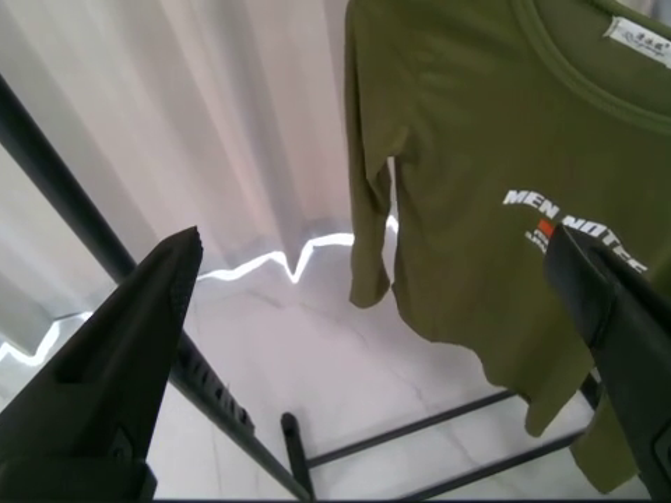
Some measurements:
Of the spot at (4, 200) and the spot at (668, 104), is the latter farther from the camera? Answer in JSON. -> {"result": false}
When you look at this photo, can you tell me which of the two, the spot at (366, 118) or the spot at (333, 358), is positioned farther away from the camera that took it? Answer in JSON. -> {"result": "spot at (333, 358)"}
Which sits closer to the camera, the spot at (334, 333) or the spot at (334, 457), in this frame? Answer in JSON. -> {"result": "spot at (334, 457)"}
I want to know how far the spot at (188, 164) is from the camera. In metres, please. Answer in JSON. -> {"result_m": 1.085}
